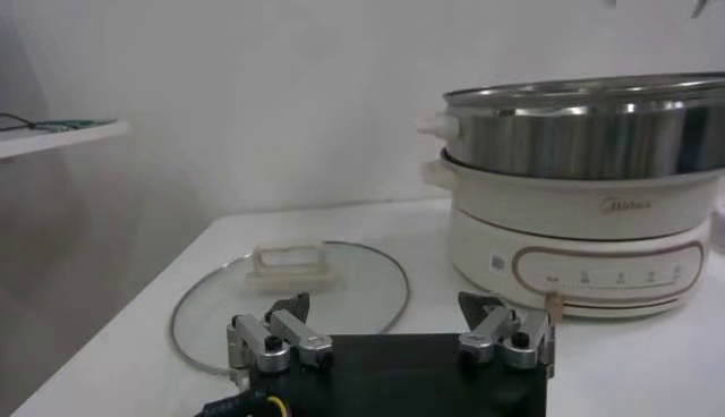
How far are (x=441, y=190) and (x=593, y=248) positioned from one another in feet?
1.47

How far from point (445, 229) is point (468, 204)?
20.9cm

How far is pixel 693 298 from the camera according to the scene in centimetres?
39.0

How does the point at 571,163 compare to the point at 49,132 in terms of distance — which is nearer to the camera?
the point at 571,163

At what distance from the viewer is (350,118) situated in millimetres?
732

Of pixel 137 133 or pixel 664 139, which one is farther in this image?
pixel 137 133

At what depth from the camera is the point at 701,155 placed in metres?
0.30

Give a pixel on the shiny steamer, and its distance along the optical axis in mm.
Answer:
[589, 130], 301 mm

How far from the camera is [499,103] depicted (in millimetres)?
341

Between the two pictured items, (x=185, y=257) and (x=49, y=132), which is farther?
(x=185, y=257)

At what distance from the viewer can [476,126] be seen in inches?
14.64

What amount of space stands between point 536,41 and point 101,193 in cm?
92.6

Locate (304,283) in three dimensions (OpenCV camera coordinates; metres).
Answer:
(-0.078, 0.090, 0.469)

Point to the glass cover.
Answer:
[363, 278]

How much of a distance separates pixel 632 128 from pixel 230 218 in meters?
0.69

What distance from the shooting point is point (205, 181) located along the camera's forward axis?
2.550 ft

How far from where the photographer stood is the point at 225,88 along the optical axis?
71.7 centimetres

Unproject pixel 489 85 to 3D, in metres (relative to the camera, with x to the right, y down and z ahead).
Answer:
(0.237, -0.241, 0.708)

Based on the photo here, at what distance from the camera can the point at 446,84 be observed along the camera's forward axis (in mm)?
709
